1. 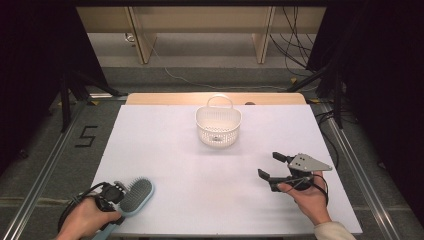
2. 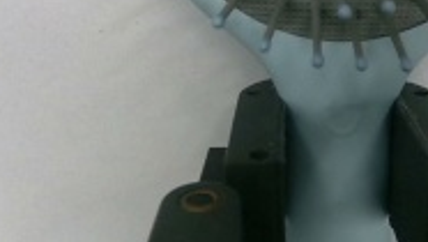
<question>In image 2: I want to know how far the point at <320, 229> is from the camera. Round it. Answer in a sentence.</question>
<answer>The point at <320, 229> lies at roughly 9 centimetres from the camera.</answer>
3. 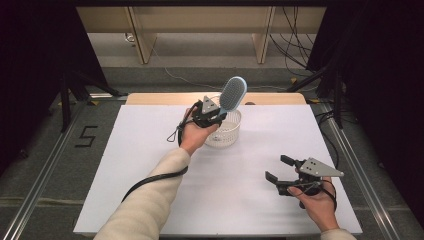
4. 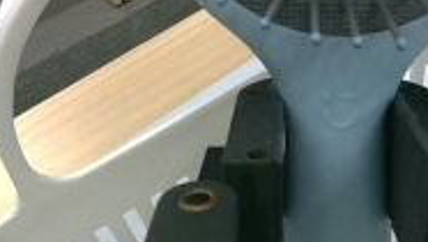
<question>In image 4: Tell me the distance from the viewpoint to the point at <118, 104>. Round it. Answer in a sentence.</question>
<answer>Measured from the camera, the point at <118, 104> is 34 centimetres away.</answer>
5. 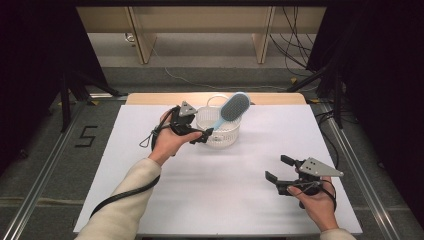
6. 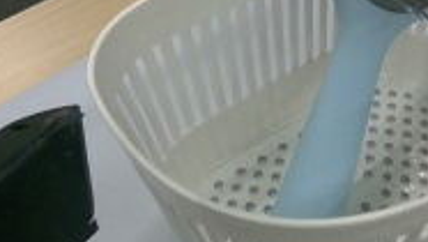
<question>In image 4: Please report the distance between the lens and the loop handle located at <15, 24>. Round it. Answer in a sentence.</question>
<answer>The loop handle located at <15, 24> appears at a camera distance of 9 centimetres.</answer>
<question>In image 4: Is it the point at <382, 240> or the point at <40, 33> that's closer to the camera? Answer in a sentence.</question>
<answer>Of the two, the point at <382, 240> and the point at <40, 33>, the one nearest the camera is the point at <382, 240>.</answer>
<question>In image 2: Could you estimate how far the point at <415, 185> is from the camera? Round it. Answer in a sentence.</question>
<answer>In camera coordinates, the point at <415, 185> has a depth of 8 centimetres.</answer>
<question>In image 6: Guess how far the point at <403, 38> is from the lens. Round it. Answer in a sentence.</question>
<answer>The camera depth at the point at <403, 38> is 24 centimetres.</answer>
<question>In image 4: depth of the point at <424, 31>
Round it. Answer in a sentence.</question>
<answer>Measured from the camera, the point at <424, 31> is 8 centimetres away.</answer>
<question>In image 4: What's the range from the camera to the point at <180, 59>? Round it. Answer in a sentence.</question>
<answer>The camera's distance to the point at <180, 59> comes out to 36 centimetres.</answer>
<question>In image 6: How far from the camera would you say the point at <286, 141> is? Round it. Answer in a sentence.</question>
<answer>The picture puts the point at <286, 141> at a depth of 25 centimetres.</answer>
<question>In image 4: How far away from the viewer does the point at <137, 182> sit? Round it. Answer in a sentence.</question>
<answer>The point at <137, 182> sits 14 centimetres from the camera.</answer>
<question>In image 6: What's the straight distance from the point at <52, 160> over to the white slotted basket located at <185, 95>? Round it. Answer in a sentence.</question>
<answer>From the point at <52, 160> to the white slotted basket located at <185, 95> it is 13 centimetres.</answer>
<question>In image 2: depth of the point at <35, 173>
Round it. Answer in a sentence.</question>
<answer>The camera depth at the point at <35, 173> is 13 centimetres.</answer>
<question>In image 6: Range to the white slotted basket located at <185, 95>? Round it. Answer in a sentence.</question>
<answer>The camera sees the white slotted basket located at <185, 95> at a depth of 21 centimetres.</answer>
